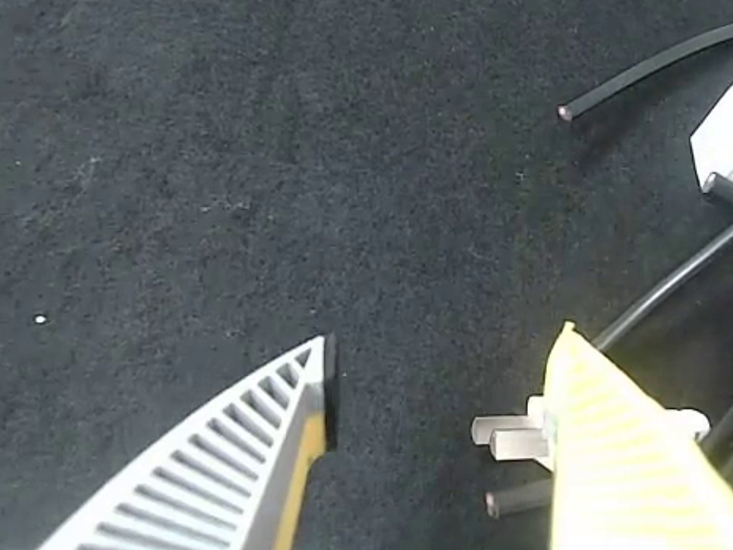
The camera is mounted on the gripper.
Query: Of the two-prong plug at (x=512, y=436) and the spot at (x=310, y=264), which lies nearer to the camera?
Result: the two-prong plug at (x=512, y=436)
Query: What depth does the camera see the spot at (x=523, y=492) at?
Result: 162mm
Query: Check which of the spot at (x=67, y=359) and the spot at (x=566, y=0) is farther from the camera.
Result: the spot at (x=566, y=0)
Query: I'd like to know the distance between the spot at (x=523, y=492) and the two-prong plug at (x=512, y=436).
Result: 15mm
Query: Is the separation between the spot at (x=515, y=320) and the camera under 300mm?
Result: yes
